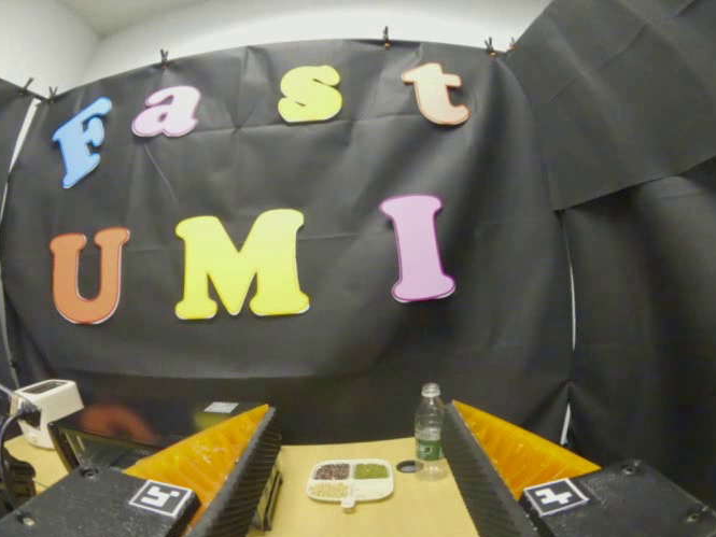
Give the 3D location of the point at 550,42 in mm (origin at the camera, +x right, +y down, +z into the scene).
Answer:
(621, -828, 744)

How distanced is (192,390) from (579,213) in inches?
47.39

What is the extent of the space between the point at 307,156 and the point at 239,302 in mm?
514

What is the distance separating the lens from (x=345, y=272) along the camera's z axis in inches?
35.59

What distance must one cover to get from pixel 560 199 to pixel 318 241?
2.401 feet

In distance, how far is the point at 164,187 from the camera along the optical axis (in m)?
0.907

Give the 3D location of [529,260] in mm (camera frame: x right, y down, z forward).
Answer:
(489, -26, 904)

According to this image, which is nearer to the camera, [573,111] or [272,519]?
[272,519]

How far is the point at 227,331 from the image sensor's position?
0.855 m

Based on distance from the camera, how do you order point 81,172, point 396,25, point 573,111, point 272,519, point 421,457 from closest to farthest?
point 272,519 → point 421,457 → point 573,111 → point 81,172 → point 396,25

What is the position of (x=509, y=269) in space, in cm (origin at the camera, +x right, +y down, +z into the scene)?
(42.8, 0.2, 90.9)

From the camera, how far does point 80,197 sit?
86.6cm

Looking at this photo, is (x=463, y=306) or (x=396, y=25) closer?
(x=463, y=306)

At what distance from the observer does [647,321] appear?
57.9cm

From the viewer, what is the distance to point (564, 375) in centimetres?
85.6

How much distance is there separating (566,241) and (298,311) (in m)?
0.807

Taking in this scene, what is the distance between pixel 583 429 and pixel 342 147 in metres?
1.197

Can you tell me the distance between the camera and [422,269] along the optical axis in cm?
89.9

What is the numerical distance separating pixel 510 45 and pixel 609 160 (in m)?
0.720

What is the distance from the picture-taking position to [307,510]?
46.8 cm

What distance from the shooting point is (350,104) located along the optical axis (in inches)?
39.50

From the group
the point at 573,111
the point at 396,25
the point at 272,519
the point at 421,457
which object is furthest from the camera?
the point at 396,25

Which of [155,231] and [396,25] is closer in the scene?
[155,231]
